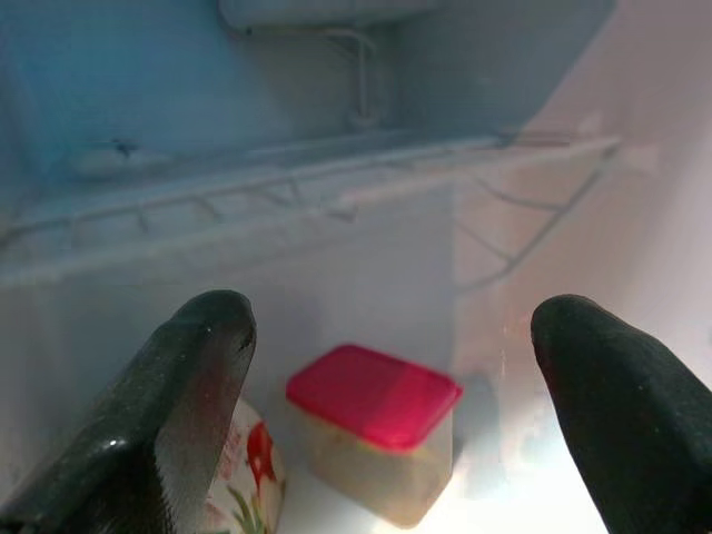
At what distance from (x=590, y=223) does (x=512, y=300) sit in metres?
0.104

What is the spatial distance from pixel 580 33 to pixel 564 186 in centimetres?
10.1

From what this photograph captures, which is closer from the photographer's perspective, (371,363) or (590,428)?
(590,428)

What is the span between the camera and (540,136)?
331mm

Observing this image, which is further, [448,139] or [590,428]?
[448,139]

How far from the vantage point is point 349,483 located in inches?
10.45

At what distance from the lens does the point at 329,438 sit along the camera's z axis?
255 millimetres

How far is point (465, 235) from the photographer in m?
0.373

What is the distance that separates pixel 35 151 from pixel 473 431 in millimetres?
369

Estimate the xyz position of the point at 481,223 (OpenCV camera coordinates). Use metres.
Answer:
(0.101, -0.036, 0.377)

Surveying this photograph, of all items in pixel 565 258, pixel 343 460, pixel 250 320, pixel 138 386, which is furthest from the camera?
pixel 565 258

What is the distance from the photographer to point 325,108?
17.18 inches

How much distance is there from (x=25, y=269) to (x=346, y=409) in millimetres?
163

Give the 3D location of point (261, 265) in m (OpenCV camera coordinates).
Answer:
(-0.064, -0.001, 0.293)

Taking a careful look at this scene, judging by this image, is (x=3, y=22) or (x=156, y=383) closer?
(x=156, y=383)

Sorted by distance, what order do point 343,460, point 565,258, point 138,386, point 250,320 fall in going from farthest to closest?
point 565,258
point 343,460
point 250,320
point 138,386

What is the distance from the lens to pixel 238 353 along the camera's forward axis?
0.298 ft

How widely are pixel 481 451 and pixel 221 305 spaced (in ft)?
0.863

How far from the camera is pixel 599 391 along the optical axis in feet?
0.247

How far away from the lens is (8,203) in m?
0.235

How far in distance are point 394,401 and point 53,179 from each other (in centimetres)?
25.6

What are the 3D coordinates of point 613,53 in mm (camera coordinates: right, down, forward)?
(156, -131, 276)

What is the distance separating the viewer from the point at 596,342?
78 mm
